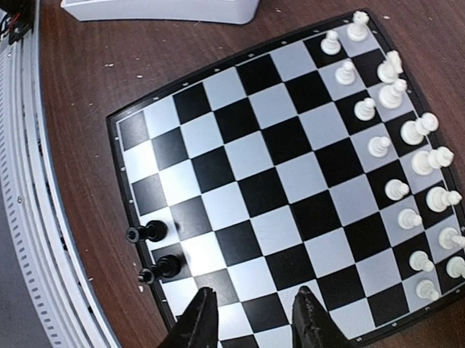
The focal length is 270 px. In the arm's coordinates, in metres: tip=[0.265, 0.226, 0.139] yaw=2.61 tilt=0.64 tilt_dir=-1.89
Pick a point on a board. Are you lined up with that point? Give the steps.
Board: at (247, 155)
Where the gripper would land if lowered straight down: (276, 253)
Gap right in the picture ≈ -0.021 m
Gap up in the picture ≈ 0.078 m
Picture right, in the arm's axes = (cos(yaw), sin(yaw)) = (cos(2.61), sin(2.61)) = (-0.862, 0.507)
Picture up, in the arm's axes = (-sin(yaw), cos(yaw)) = (-0.507, -0.862)
Move = gap right × picture right + gap up × picture up = -0.021 × (-0.862, 0.507) + 0.078 × (-0.507, -0.862) = (-0.021, -0.078) m
New position = tip + move = (0.265, 0.226) + (-0.021, -0.078) = (0.244, 0.148) m
Length of the move = √((-0.021)² + (-0.078)²) = 0.081 m
Lined up (within 0.02 m)? 0.081 ≥ 0.02, so no
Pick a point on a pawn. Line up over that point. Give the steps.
Pawn: at (396, 188)
Where the gripper would land if lowered straight down: (276, 253)
Gap right in the picture ≈ 0.093 m
Gap up in the picture ≈ 0.044 m
Picture right, in the arm's axes = (cos(yaw), sin(yaw)) = (cos(2.61), sin(2.61)) = (-0.862, 0.507)
Picture up, in the arm's axes = (-sin(yaw), cos(yaw)) = (-0.507, -0.862)
Move = gap right × picture right + gap up × picture up = 0.093 × (-0.862, 0.507) + 0.044 × (-0.507, -0.862) = (-0.102, 0.009) m
New position = tip + move = (0.265, 0.226) + (-0.102, 0.009) = (0.163, 0.235) m
Length of the move = √((-0.102)² + 0.009²) = 0.102 m
Lined up before the move (within 0.02 m)? 0.102 ≥ 0.02, so no
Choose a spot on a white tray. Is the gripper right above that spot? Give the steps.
White tray: at (201, 5)
Where the gripper would land if lowered straight down: (276, 253)
Gap right in the picture ≈ -0.061 m
Gap up in the picture ≈ 0.224 m
Picture right, in the arm's axes = (cos(yaw), sin(yaw)) = (cos(2.61), sin(2.61)) = (-0.862, 0.507)
Picture up, in the arm's axes = (-sin(yaw), cos(yaw)) = (-0.507, -0.862)
Move = gap right × picture right + gap up × picture up = -0.061 × (-0.862, 0.507) + 0.224 × (-0.507, -0.862) = (-0.061, -0.224) m
New position = tip + move = (0.265, 0.226) + (-0.061, -0.224) = (0.204, 0.002) m
Length of the move = √((-0.061)² + (-0.224)²) = 0.232 m
Lined up (within 0.02 m)? 0.232 ≥ 0.02, so no
